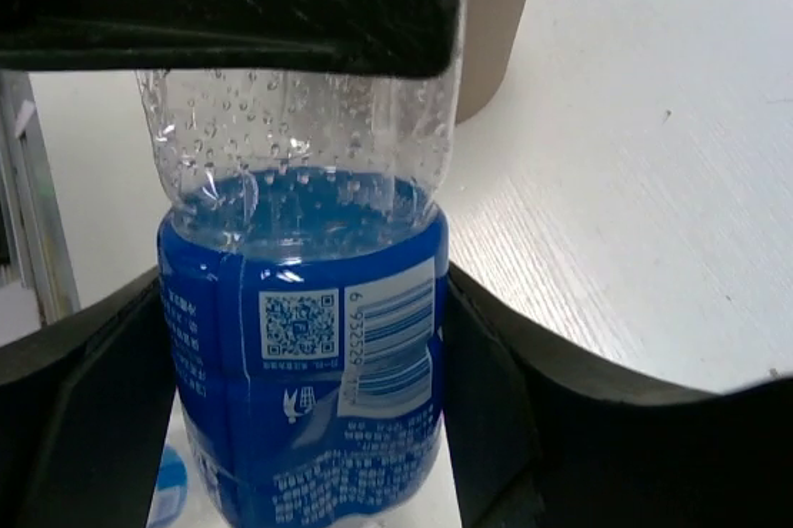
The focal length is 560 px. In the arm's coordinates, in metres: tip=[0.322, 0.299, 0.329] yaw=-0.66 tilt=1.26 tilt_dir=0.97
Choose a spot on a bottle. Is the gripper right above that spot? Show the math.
Bottle: at (302, 234)
Spot straight below the gripper: (312, 268)
Offset right in the picture ≈ 0.007 m
Offset up in the picture ≈ -0.004 m
Picture right, in the arm's axes = (cos(yaw), sin(yaw)) = (cos(-0.66), sin(-0.66)) = (0.790, -0.613)
Picture up, in the arm's axes = (-sin(yaw), cos(yaw)) = (0.613, 0.790)
Move = offset right × picture right + offset up × picture up = 0.007 × (0.790, -0.613) + (-0.004) × (0.613, 0.790) = (0.003, -0.007) m
Goal = tip + move = (0.322, 0.299) + (0.003, -0.007) = (0.325, 0.292) m
Distance to move = √(0.003² + (-0.007)²) = 0.008 m
Lined up (within 0.02 m)? 0.008 < 0.02, so yes
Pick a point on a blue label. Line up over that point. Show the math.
Blue label: at (309, 363)
Spot straight below the gripper: (312, 268)
Offset right in the picture ≈ 0.008 m
Offset up in the picture ≈ -0.028 m
Picture right, in the arm's axes = (cos(yaw), sin(yaw)) = (cos(-0.66), sin(-0.66)) = (0.790, -0.613)
Picture up, in the arm's axes = (-sin(yaw), cos(yaw)) = (0.613, 0.790)
Move = offset right × picture right + offset up × picture up = 0.008 × (0.790, -0.613) + (-0.028) × (0.613, 0.790) = (-0.011, -0.027) m
Goal = tip + move = (0.322, 0.299) + (-0.011, -0.027) = (0.311, 0.272) m
Distance to move = √((-0.011)² + (-0.027)²) = 0.029 m
Lined up already (within 0.02 m)? 0.029 ≥ 0.02, so no
